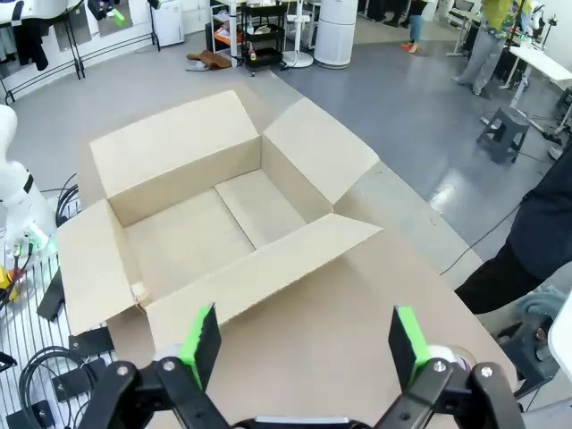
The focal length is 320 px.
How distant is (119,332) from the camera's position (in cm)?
49.0

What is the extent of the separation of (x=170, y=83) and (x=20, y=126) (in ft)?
5.54

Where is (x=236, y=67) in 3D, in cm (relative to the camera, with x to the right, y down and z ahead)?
(-53.3, -151.7, 289.6)

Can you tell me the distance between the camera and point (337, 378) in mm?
471

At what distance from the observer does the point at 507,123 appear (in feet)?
6.51

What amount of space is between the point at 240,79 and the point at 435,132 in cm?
176.8

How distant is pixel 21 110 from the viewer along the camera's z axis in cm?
253.5

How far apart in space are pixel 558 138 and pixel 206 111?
11.715 feet

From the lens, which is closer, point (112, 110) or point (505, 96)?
point (112, 110)

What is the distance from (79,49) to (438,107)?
3.96 m

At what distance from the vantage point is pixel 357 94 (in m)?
2.65

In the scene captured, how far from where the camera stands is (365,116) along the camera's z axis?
2.42 metres

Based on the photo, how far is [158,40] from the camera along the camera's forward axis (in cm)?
315.6

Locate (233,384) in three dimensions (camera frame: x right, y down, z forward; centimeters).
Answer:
(-8.9, 25.5, 45.6)

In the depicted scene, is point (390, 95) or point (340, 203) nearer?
point (340, 203)

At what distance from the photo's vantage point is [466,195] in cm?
192.4

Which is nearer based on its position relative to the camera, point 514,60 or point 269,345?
point 269,345

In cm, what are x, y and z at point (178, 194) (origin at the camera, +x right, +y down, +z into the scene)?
(-23.5, -5.8, 64.8)

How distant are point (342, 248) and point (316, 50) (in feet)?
9.94

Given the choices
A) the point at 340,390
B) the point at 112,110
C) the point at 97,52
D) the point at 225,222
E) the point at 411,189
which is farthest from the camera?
the point at 97,52

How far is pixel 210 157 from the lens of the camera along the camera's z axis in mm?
627

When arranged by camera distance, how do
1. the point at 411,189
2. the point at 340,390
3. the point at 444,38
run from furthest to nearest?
the point at 444,38 → the point at 411,189 → the point at 340,390

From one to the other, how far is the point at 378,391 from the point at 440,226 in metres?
1.50
